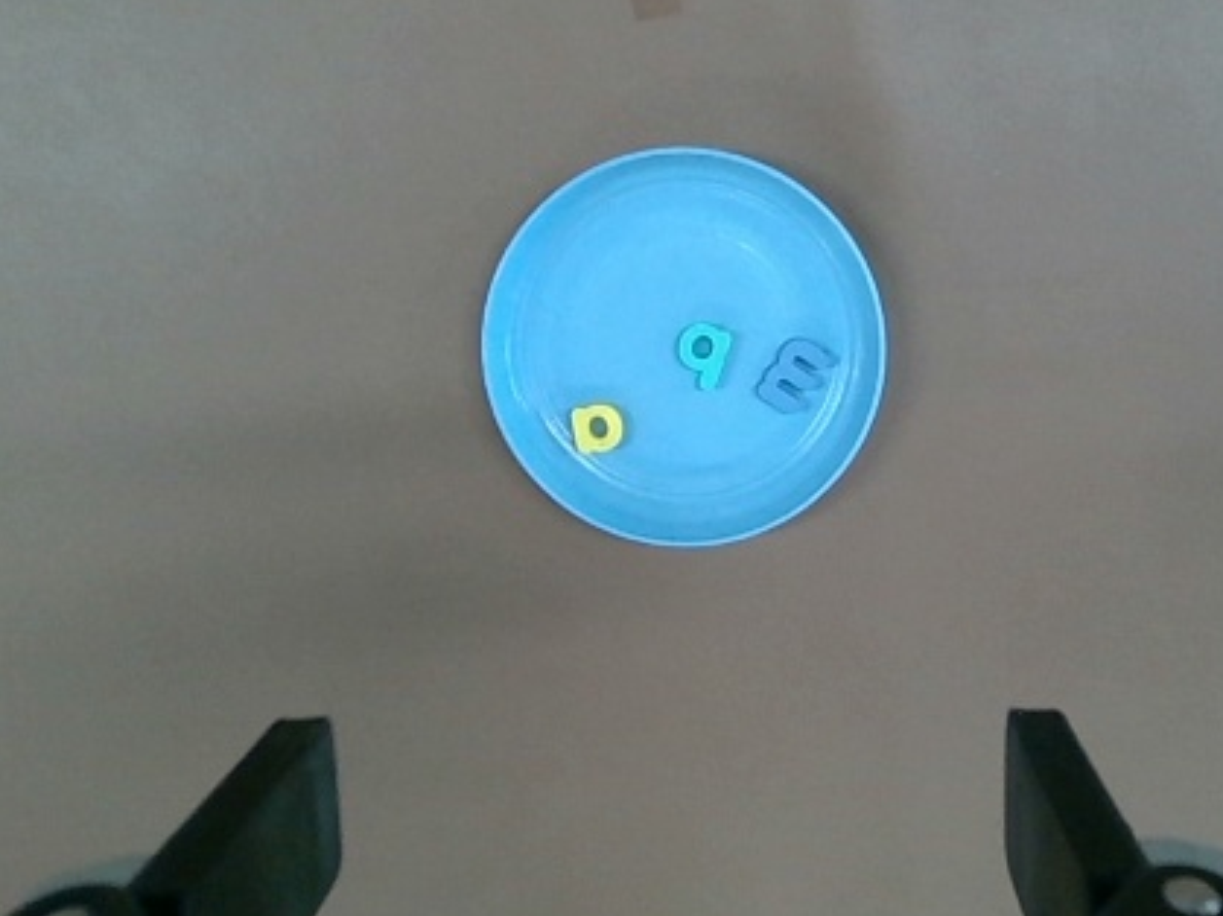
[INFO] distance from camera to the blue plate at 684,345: 0.57 m
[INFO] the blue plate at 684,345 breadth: 0.20 m
